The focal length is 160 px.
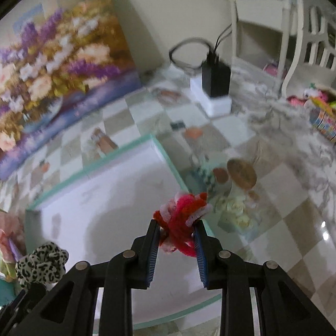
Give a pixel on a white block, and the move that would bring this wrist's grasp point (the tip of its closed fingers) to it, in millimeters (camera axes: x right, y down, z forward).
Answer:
[218, 106], offset (84, -161, 139)

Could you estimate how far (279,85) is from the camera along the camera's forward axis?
323 mm

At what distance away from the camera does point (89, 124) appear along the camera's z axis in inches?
13.26

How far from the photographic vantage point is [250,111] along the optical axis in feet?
0.906

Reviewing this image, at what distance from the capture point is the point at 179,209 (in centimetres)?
10.2

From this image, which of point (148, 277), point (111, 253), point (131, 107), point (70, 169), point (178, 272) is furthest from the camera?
point (131, 107)

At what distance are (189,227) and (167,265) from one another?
0.097m

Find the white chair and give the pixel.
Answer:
[311,49]

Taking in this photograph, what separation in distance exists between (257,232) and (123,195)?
188 mm

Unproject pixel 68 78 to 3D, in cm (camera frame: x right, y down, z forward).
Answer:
(-24.5, -22.6, 29.0)

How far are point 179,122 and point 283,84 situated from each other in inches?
11.55

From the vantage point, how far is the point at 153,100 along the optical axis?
0.329 meters

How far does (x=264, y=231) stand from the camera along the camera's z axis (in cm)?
16.2

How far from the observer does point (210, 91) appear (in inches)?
9.80

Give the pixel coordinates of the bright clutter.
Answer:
(326, 114)

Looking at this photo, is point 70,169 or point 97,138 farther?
point 97,138

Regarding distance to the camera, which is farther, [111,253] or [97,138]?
[97,138]

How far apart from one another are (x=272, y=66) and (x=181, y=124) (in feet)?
1.634

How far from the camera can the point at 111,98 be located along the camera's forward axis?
368mm

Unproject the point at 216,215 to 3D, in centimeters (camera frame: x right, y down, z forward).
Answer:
(6.0, 5.9, 18.7)
